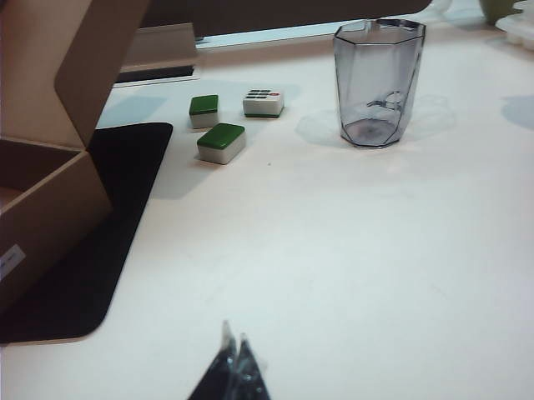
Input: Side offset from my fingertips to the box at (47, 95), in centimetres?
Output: 20 cm left, more or less.
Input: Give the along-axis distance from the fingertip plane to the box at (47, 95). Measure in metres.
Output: Around 0.27 m to go.
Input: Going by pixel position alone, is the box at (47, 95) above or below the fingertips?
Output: The box at (47, 95) appears above the fingertips in the shot.
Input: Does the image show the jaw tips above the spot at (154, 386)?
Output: Yes.
